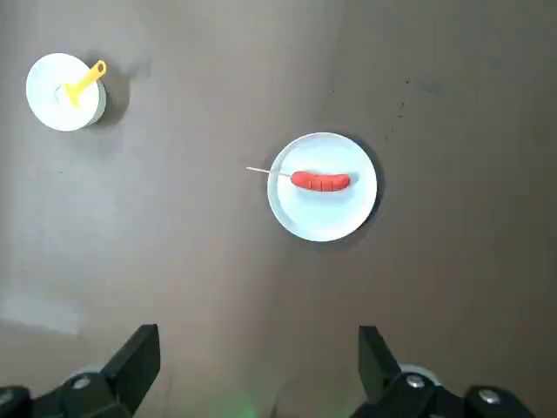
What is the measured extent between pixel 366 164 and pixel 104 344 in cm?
59.8

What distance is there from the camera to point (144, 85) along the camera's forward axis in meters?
0.571

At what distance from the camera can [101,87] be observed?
1.818ft

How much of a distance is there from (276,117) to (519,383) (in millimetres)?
665

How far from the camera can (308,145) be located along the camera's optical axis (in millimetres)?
568

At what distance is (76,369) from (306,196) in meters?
0.569

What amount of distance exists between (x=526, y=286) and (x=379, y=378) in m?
0.644

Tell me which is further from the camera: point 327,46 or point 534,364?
point 534,364

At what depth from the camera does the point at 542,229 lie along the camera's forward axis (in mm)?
581

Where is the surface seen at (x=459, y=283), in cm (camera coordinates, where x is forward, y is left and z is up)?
(60.3, -32.3, -13.1)

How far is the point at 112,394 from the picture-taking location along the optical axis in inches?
3.70

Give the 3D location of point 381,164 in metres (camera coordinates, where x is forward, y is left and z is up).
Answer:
(0.575, -0.174, 0.079)

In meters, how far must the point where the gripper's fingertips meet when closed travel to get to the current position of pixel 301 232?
0.438

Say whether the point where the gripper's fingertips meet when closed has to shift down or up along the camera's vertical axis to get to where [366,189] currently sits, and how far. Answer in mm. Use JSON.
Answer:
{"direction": "up", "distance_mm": 91}

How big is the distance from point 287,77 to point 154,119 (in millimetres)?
239

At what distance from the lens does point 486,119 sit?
556mm

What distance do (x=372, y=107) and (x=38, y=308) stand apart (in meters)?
0.721

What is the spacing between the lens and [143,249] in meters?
0.618

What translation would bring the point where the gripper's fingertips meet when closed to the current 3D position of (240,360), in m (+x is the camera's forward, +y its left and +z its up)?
(0.489, 0.066, -0.234)

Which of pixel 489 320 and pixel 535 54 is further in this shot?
pixel 489 320

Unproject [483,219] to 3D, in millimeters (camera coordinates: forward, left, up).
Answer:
(583, -355, -15)

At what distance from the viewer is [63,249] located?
62.4cm

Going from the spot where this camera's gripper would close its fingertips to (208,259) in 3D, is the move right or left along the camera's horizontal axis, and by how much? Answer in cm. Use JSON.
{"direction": "left", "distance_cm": 12.1}

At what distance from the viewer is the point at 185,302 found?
630 millimetres

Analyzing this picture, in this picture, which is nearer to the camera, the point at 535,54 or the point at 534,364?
the point at 535,54
